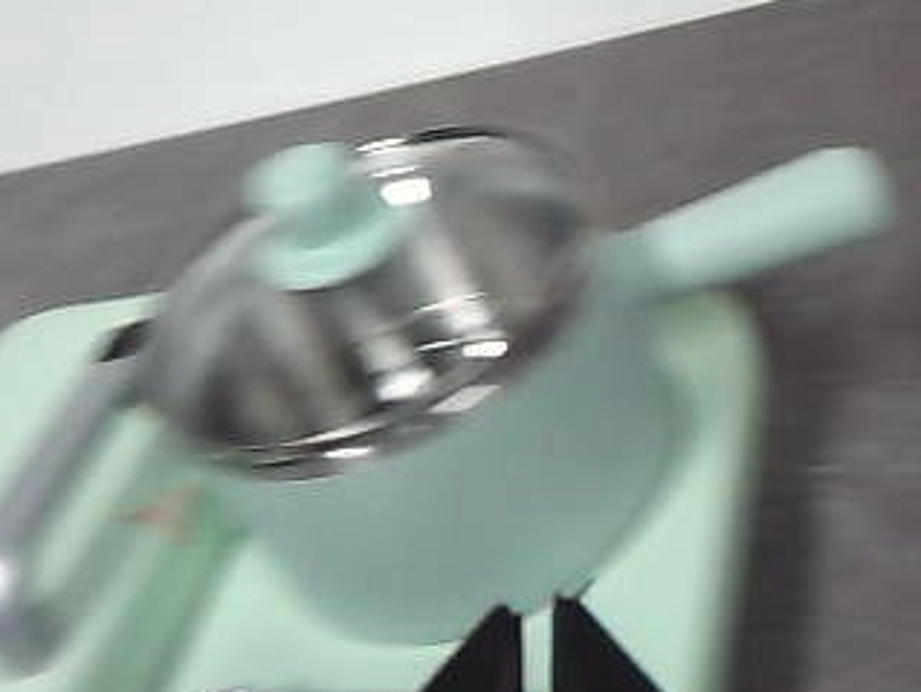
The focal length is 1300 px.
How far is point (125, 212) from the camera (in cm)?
85.7
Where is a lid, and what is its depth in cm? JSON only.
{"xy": [395, 273], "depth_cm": 39.6}
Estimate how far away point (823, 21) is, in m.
0.720
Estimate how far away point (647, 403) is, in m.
0.410
